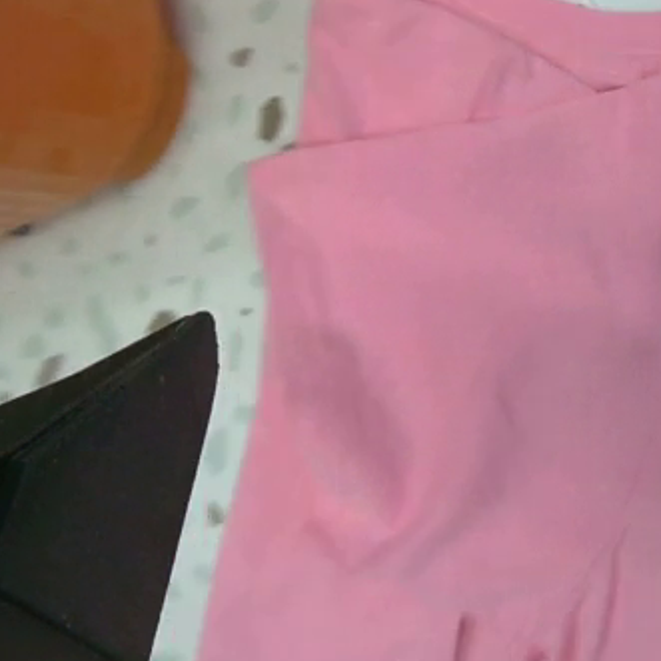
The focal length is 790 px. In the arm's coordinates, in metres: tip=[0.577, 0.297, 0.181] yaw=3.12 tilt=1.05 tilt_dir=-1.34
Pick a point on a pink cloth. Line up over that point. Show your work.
Pink cloth: pixel (526, 176)
Spot straight below the gripper: (610, 335)
Error right in the picture ≈ -0.029 m
Error up in the picture ≈ 0.059 m
Picture right, in the arm's axes = (cos(yaw), sin(yaw)) = (cos(3.12), sin(3.12)) = (-1.000, 0.022)
Picture up, in the arm's axes = (-sin(yaw), cos(yaw)) = (-0.022, -1.000)
Move = error right × picture right + error up × picture up = -0.029 × (-1.000, 0.022) + 0.059 × (-0.022, -1.000) = (0.028, -0.060) m
New position = tip + move = (0.577, 0.297) + (0.028, -0.060) = (0.605, 0.237) m
Length of the move = √(0.028² + (-0.060)²) = 0.066 m
Lined up before moving (within 0.02 m)? 0.066 ≥ 0.02, so no
